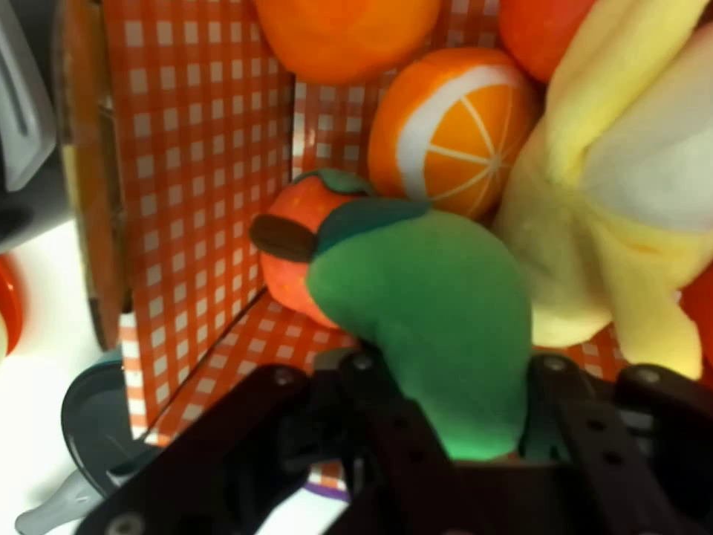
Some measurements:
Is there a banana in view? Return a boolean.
True
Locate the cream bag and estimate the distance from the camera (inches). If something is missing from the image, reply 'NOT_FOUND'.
NOT_FOUND
